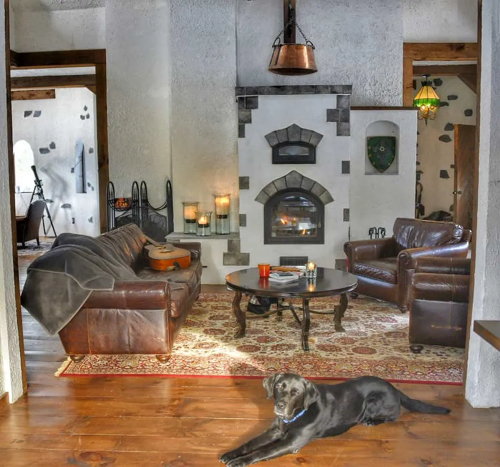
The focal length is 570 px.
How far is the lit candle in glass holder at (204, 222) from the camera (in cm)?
660.5
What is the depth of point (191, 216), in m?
6.777
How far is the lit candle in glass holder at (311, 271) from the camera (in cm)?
435.5
